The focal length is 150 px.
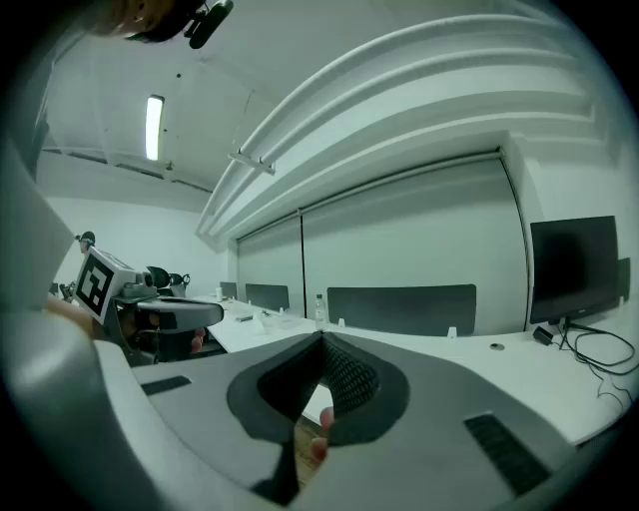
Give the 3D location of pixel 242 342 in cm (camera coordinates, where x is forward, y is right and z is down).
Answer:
(70.7, -43.0, 45.9)

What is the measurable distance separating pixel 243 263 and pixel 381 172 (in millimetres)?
2580

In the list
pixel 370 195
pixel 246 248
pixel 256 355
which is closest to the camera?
pixel 256 355

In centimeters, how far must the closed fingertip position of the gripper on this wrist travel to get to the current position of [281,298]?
128.9

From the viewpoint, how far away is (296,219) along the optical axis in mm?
1749

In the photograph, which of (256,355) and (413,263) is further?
(413,263)

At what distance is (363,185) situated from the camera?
1.191 metres

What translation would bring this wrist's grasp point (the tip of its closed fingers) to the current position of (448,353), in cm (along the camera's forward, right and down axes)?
(33.3, 52.0, 33.1)

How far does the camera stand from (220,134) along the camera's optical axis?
6.051 feet

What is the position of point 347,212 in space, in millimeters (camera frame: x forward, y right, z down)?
(1316, 239, -417)

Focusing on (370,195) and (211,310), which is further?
(370,195)

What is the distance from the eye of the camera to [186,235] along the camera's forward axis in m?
2.636

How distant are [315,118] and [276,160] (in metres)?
0.525

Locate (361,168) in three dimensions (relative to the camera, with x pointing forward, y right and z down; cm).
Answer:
(102.0, 30.5, -68.0)

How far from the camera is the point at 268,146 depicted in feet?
6.291

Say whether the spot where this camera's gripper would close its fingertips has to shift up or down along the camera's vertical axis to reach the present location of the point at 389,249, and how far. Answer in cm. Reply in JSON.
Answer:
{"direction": "up", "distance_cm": 12.4}

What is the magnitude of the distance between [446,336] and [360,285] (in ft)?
2.362

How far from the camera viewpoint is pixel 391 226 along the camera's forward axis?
1.068m

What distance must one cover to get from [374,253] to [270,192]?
1330 mm

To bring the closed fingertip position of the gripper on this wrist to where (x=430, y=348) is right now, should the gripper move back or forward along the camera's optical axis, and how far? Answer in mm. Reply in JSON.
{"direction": "forward", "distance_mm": 406}

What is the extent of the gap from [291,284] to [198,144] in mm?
3068

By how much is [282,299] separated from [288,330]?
437 mm

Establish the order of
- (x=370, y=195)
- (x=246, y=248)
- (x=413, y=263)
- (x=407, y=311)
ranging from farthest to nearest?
(x=246, y=248) → (x=370, y=195) → (x=413, y=263) → (x=407, y=311)

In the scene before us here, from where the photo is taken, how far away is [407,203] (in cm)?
99.4

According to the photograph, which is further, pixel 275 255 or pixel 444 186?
pixel 275 255

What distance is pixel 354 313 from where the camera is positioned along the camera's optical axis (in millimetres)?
875

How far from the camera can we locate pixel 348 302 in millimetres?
901
